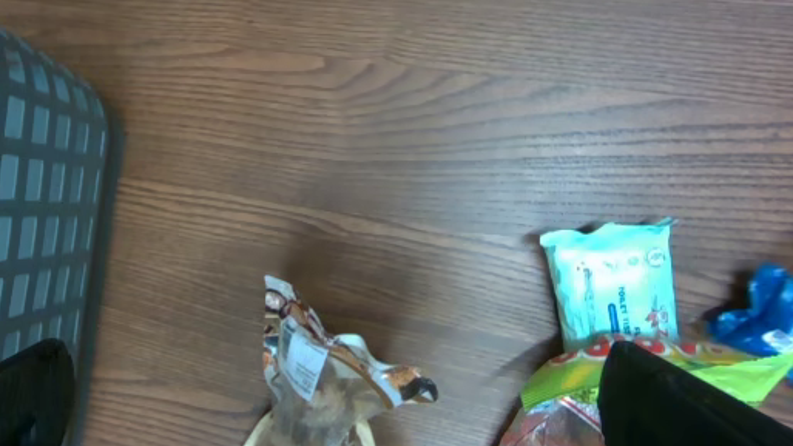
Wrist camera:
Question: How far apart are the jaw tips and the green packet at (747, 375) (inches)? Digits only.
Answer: 11.4

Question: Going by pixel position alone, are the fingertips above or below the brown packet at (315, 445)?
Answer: Above.

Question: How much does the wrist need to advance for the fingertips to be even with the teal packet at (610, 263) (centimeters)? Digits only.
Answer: 20.1

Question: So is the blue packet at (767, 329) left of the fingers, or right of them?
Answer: right

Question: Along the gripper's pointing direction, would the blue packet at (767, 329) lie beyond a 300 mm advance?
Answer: No.

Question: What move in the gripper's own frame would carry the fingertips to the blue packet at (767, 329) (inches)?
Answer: right by 10.7; down by 5.5; forward by 6.6

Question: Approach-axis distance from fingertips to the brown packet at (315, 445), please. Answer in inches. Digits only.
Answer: 5.7

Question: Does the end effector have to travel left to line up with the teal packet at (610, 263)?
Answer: No.

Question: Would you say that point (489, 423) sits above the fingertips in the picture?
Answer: No.

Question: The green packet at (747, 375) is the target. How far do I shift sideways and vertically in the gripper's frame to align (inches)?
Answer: right by 8.8; down by 5.2

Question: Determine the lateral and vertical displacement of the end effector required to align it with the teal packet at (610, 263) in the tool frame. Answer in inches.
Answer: right by 7.2; down by 4.4

